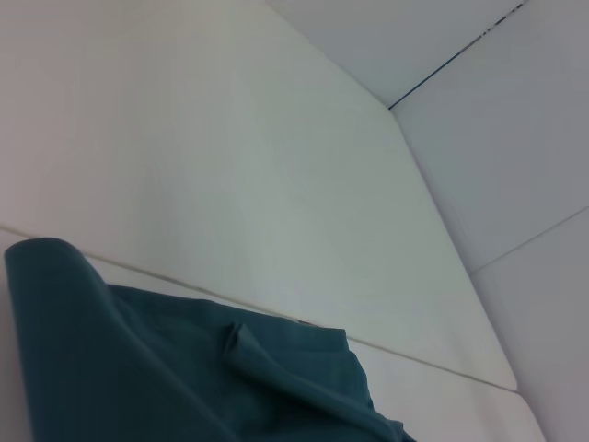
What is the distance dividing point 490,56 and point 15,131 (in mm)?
833

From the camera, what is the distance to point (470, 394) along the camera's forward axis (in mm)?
636

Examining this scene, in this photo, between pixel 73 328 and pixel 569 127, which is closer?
pixel 73 328

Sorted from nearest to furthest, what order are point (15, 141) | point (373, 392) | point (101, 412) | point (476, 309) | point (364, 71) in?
point (101, 412), point (15, 141), point (373, 392), point (476, 309), point (364, 71)

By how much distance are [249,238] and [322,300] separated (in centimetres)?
9.2

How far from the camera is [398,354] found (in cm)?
55.4

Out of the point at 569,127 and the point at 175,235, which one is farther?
the point at 569,127

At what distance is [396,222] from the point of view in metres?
0.765

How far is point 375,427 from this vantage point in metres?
0.334

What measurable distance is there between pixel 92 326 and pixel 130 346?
0.020m

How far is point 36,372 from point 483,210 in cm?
78.8

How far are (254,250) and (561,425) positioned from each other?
0.529 metres

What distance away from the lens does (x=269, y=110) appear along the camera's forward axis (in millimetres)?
646

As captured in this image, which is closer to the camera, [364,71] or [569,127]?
[569,127]

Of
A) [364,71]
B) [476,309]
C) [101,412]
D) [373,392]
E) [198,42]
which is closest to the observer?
[101,412]

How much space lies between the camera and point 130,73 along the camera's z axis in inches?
18.57

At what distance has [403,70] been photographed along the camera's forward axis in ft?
3.321

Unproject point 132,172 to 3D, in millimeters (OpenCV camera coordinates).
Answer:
(-111, -38, 402)

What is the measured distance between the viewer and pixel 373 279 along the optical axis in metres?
0.608

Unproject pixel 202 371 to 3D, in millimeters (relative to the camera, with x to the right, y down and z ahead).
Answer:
(-50, 85, 326)

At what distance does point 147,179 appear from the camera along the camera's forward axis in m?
0.411

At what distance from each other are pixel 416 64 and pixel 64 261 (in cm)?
86.2

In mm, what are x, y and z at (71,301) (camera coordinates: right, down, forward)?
(-101, 36, 263)
